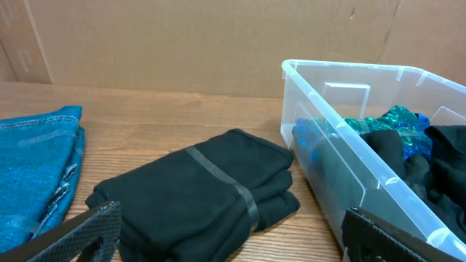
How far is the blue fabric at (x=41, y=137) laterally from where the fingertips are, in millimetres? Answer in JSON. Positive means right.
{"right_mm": -268}
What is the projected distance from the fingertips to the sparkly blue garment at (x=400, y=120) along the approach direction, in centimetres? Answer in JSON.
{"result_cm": 31.8}
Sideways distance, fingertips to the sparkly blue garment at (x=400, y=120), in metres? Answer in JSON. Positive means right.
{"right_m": 0.301}
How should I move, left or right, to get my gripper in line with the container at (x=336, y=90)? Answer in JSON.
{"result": "right"}
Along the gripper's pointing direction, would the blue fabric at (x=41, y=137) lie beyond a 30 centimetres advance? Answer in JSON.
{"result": false}
